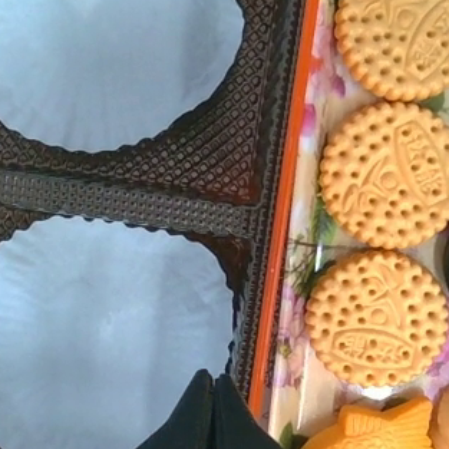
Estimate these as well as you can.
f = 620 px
Switching this landscape shot to portrait by rotating it 90 degrees to the right, is the golden cookie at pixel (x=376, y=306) below or above the white paper cup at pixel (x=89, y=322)? Format: JSON -> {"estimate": "below"}
To approach the golden cookie from the side away from the white paper cup, do I come in from the left or right, in the camera view? Format: JSON -> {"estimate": "right"}
